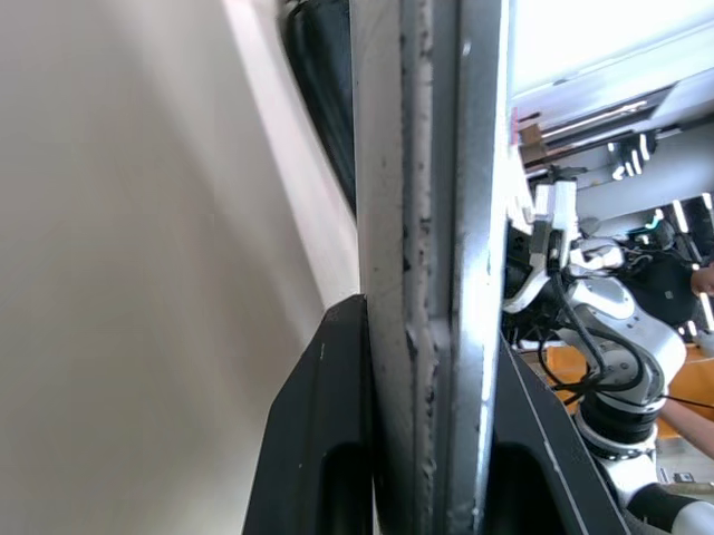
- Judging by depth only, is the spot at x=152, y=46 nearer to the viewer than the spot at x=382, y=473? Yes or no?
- no
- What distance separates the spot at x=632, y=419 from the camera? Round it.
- 42cm
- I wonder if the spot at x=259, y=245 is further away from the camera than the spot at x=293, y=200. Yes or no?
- no
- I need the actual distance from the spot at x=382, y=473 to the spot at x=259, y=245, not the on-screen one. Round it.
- 17cm
